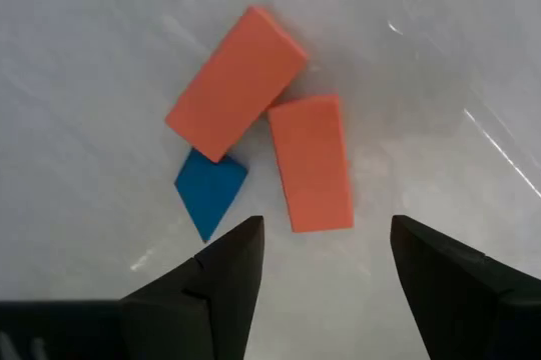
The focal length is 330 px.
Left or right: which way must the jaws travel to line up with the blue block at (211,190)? Left.
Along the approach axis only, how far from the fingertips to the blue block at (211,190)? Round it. 4 cm.
